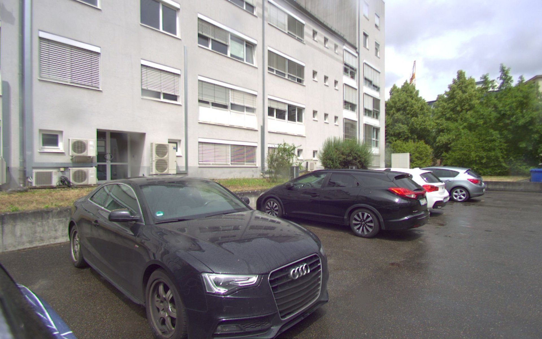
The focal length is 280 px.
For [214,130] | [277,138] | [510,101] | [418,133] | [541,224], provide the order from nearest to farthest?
[541,224] → [214,130] → [277,138] → [510,101] → [418,133]

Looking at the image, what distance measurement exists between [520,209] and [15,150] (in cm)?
1736

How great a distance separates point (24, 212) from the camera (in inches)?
202

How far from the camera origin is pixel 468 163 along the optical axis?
23.4 meters

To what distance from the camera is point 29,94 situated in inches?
364

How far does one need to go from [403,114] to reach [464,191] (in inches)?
1246

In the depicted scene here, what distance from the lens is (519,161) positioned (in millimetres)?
21115

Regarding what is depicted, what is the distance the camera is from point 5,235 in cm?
486

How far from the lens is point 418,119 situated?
123 feet

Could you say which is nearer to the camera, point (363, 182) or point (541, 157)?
point (363, 182)

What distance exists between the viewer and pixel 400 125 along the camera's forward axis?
3827cm

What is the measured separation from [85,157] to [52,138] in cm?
126

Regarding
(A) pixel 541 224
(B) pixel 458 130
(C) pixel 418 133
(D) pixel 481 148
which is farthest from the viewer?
(C) pixel 418 133

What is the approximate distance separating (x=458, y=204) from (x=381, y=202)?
834 cm

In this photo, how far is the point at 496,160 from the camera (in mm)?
22033

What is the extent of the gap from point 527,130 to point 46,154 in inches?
1194

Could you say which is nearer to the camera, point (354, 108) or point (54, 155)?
point (54, 155)

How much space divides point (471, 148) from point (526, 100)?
471cm

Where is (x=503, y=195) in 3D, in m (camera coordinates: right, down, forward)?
(12.36, 1.39, 14.73)

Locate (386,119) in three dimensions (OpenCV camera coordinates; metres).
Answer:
(17.20, -6.91, 40.44)

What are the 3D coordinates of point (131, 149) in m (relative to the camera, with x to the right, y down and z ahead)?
(-6.30, -0.89, 13.15)

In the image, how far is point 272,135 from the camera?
1833 cm

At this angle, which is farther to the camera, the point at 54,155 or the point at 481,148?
the point at 481,148
